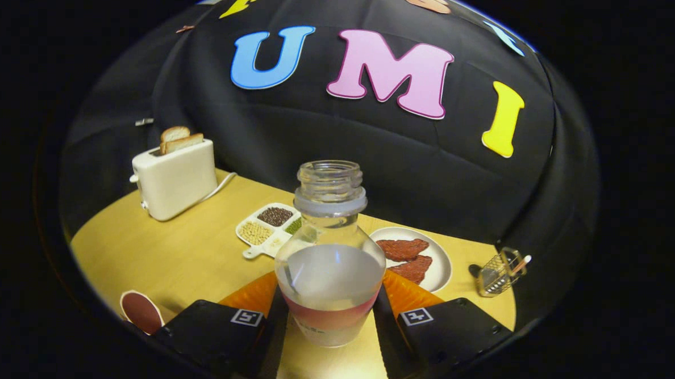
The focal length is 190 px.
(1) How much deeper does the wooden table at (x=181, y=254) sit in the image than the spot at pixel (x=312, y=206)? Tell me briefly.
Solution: The wooden table at (x=181, y=254) sits 154 mm further back.
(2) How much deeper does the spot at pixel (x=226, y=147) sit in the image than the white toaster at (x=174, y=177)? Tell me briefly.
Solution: The spot at pixel (x=226, y=147) sits 291 mm further back.
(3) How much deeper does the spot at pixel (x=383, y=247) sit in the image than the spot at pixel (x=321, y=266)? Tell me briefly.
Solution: The spot at pixel (x=383, y=247) sits 270 mm further back.
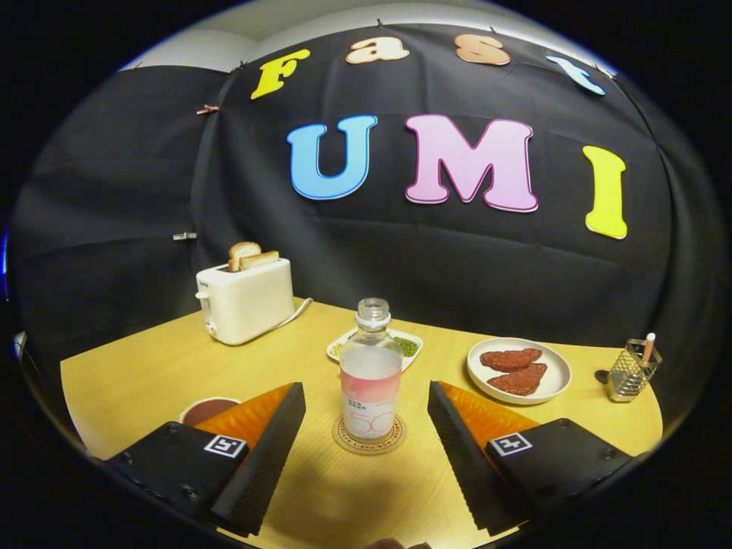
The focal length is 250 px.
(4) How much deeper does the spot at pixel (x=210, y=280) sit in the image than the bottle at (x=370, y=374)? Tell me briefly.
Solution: The spot at pixel (x=210, y=280) sits 220 mm further back.
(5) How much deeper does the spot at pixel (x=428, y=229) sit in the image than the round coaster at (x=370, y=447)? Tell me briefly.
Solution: The spot at pixel (x=428, y=229) sits 391 mm further back.
